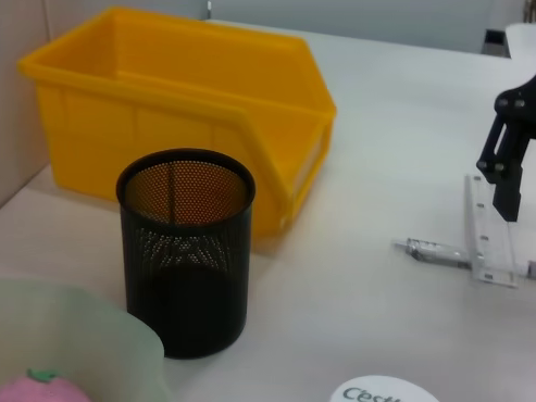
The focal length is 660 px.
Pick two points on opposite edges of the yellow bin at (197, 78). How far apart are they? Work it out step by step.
Physical size: about 25.6 cm
Edge pixels: (19, 67), (325, 153)
Apparent size = sqrt((325 - 19)^2 + (153 - 67)^2) = 318 px
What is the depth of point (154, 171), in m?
0.425
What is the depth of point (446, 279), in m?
0.478
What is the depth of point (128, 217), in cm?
37.3
